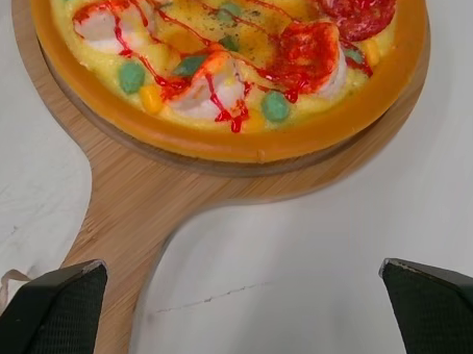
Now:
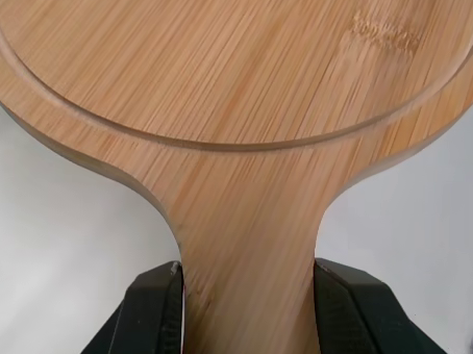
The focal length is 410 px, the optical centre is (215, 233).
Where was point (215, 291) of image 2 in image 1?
moved
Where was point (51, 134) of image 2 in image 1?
moved
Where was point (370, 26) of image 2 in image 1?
out of view
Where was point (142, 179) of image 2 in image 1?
moved
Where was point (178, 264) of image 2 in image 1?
on the gripper
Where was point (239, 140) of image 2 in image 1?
moved
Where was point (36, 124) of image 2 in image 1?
moved
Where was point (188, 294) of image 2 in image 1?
moved
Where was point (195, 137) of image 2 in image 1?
moved
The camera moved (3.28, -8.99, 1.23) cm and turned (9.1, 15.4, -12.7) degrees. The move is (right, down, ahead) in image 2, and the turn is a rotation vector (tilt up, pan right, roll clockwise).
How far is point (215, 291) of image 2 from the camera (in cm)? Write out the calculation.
In image 1: it moved, so can't triangulate
Depth by eye ≈ 9.2 cm
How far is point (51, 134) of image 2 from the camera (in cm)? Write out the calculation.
In image 1: it moved, so can't triangulate
Depth by eye ≈ 10.9 cm
